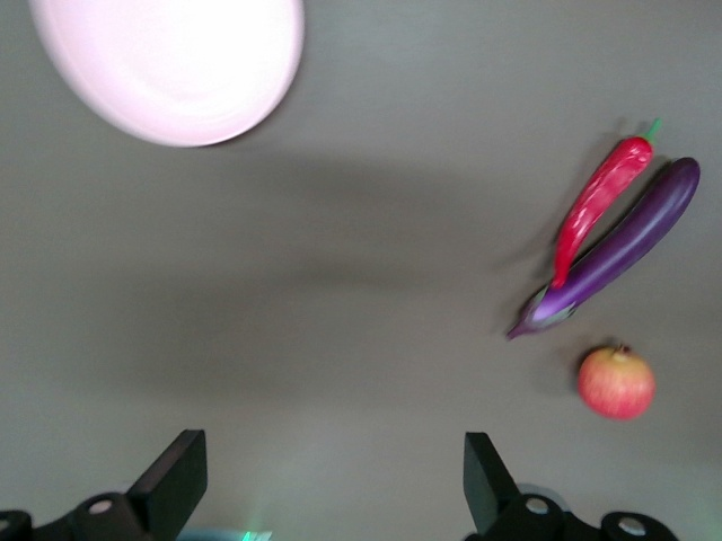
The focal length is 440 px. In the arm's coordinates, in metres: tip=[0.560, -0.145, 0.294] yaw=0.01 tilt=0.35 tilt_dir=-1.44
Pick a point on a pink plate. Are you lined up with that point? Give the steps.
Pink plate: at (178, 72)
Going straight down, the gripper lands at: (339, 211)
Gap right in the image ~ -0.132 m
Gap up in the image ~ 0.129 m
Image right, in the arm's axes = (cos(yaw), sin(yaw)) = (cos(0.01), sin(0.01)) = (1.000, 0.010)
Image up, in the arm's axes = (-sin(yaw), cos(yaw)) = (-0.010, 1.000)
Move = gap right * image right + gap up * image up = -0.132 * (1.000, 0.010) + 0.129 * (-0.010, 1.000) = (-0.133, 0.128) m
Goal = tip + move = (0.560, -0.145) + (-0.133, 0.128) = (0.427, -0.017) m
Length of the move = sqrt((-0.133)**2 + 0.128**2) = 0.185 m
Lined up (within 0.02 m)? 0.185 >= 0.02, so no
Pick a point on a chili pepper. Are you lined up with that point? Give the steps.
Chili pepper: at (627, 160)
Going straight down, the gripper lands at: (339, 211)
Gap right in the image ~ 0.273 m
Gap up in the image ~ 0.047 m
Image right, in the arm's axes = (cos(yaw), sin(yaw)) = (cos(0.01), sin(0.01)) = (1.000, 0.010)
Image up, in the arm's axes = (-sin(yaw), cos(yaw)) = (-0.010, 1.000)
Move = gap right * image right + gap up * image up = 0.273 * (1.000, 0.010) + 0.047 * (-0.010, 1.000) = (0.273, 0.050) m
Goal = tip + move = (0.560, -0.145) + (0.273, 0.050) = (0.833, -0.095) m
Length of the move = sqrt(0.273**2 + 0.050**2) = 0.278 m
Lined up (within 0.02 m)? 0.278 >= 0.02, so no
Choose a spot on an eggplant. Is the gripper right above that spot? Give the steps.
Eggplant: at (666, 200)
Going straight down, the gripper lands at: (339, 211)
Gap right in the image ~ 0.314 m
Gap up in the image ~ 0.011 m
Image right, in the arm's axes = (cos(yaw), sin(yaw)) = (cos(0.01), sin(0.01)) = (1.000, 0.010)
Image up, in the arm's axes = (-sin(yaw), cos(yaw)) = (-0.010, 1.000)
Move = gap right * image right + gap up * image up = 0.314 * (1.000, 0.010) + 0.011 * (-0.010, 1.000) = (0.314, 0.014) m
Goal = tip + move = (0.560, -0.145) + (0.314, 0.014) = (0.874, -0.131) m
Length of the move = sqrt(0.314**2 + 0.014**2) = 0.314 m
Lined up (within 0.02 m)? 0.314 >= 0.02, so no
